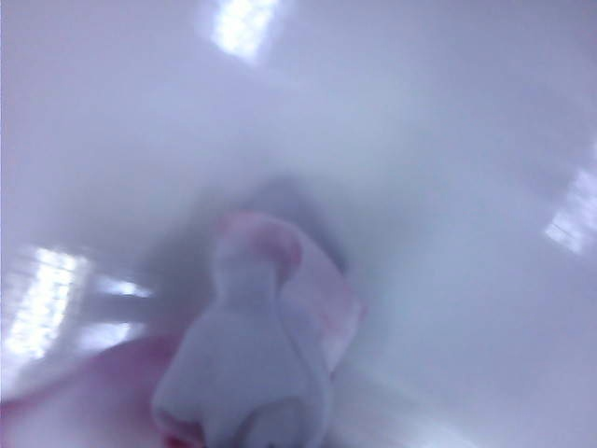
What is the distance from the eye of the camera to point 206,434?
9.8cm

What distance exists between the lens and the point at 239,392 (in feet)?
0.326

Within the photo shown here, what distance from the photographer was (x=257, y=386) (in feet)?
0.330

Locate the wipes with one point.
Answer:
(251, 359)
